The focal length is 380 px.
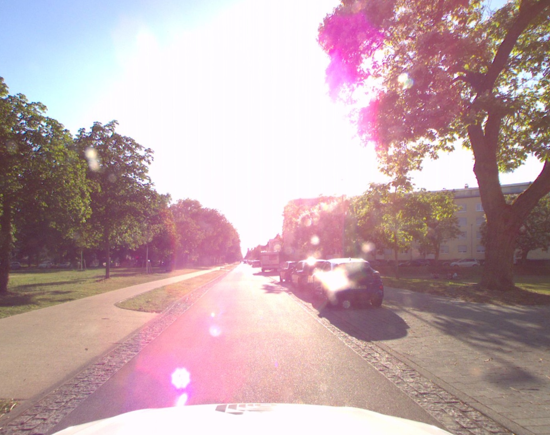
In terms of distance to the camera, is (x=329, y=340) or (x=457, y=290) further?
(x=457, y=290)

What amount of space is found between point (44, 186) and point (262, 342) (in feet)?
30.1

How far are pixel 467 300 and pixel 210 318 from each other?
823cm

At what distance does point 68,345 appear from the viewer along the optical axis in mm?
6357

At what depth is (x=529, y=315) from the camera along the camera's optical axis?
29.9 ft

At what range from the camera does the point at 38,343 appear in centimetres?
640

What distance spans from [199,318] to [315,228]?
2165 centimetres

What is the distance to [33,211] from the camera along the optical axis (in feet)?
45.0

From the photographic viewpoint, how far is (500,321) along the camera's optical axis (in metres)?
8.51

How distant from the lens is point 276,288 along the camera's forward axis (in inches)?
756

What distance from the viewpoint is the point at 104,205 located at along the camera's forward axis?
2064 cm

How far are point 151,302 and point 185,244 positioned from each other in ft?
126

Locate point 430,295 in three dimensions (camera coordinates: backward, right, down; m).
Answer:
(-13.91, 5.48, 2.83)

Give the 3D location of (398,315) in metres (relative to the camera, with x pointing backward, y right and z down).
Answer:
(-9.89, 3.14, 2.53)

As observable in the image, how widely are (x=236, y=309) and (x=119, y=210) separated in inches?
515

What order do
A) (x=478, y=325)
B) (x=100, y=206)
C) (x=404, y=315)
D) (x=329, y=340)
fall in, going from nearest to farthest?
(x=329, y=340) → (x=478, y=325) → (x=404, y=315) → (x=100, y=206)

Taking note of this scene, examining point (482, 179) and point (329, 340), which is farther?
point (482, 179)

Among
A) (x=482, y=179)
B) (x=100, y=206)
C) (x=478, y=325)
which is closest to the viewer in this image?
(x=478, y=325)

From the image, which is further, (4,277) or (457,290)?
(457,290)

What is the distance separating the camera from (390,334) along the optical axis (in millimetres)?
7627

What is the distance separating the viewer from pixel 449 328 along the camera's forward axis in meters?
8.06

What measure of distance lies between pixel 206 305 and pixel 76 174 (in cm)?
663

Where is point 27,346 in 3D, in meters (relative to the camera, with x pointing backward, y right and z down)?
(-6.26, -4.51, 2.29)
